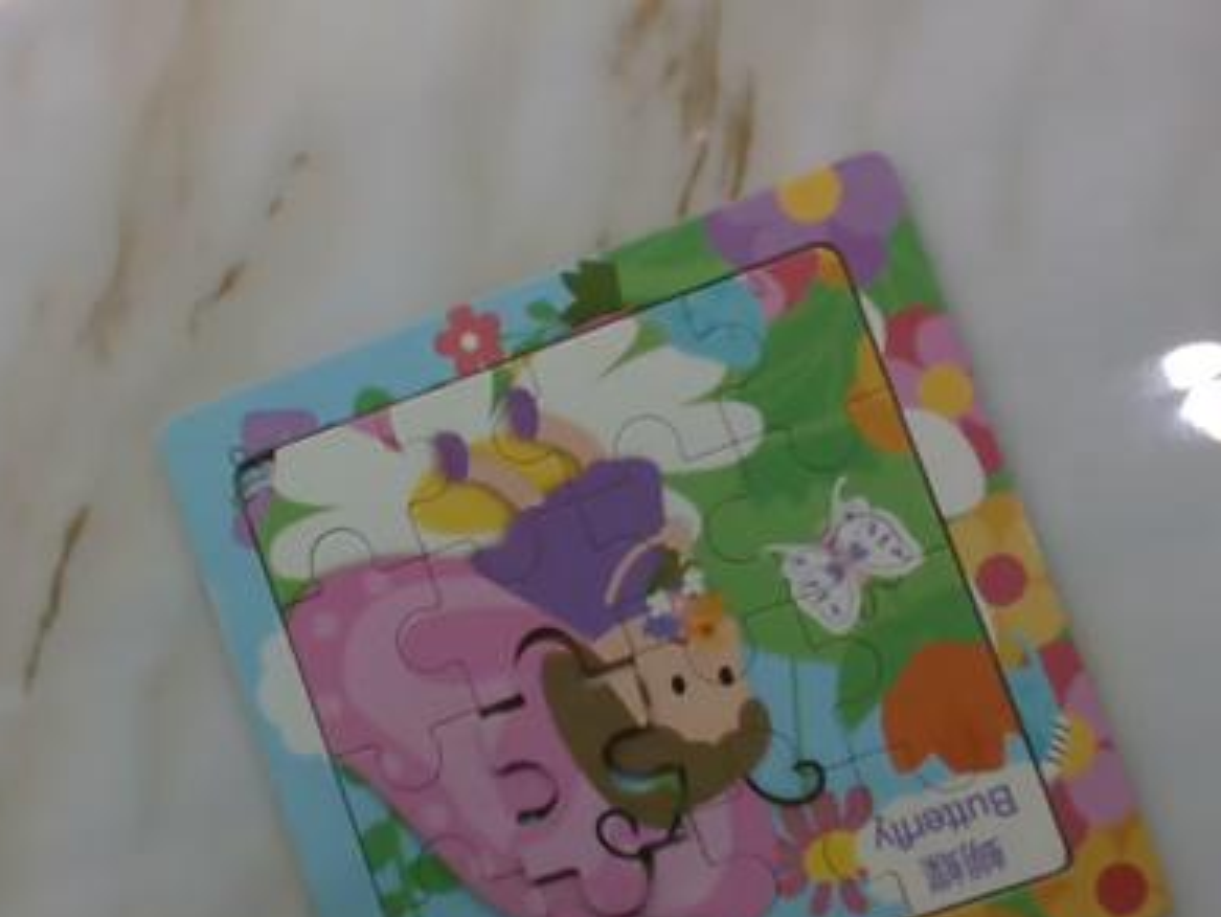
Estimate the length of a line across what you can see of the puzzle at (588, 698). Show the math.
Actual span ≈ 14.6 cm
Edge pixels: (291, 812), (1024, 531)
Span in pixels = √((1024 - 291)² + (812 - 531)²) = 785 px
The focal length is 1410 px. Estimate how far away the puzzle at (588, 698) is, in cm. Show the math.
Depth = focal length × actual span / span in pixels = 1410 × 14.6 / 785 = 26.2 cm
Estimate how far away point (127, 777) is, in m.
0.280
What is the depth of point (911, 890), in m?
0.257
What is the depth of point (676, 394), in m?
0.265
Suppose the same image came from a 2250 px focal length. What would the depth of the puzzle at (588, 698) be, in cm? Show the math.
Depth = focal length × actual span / span in pixels = 2250 × 14.6 / 785 = 41.8 cm
